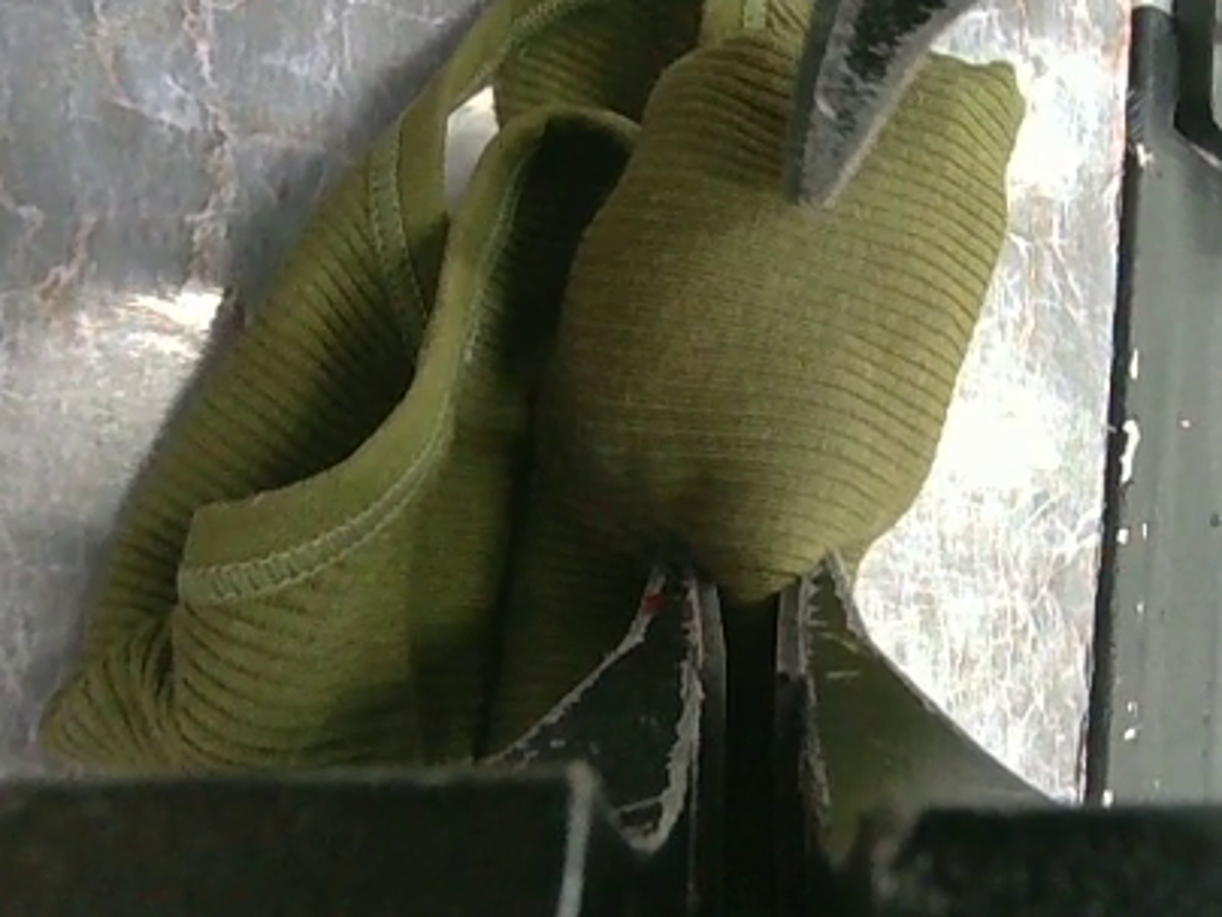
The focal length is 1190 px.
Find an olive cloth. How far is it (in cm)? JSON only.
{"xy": [409, 497], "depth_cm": 11.4}
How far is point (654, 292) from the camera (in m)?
0.120
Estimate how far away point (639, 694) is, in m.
0.090
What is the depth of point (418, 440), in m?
0.113
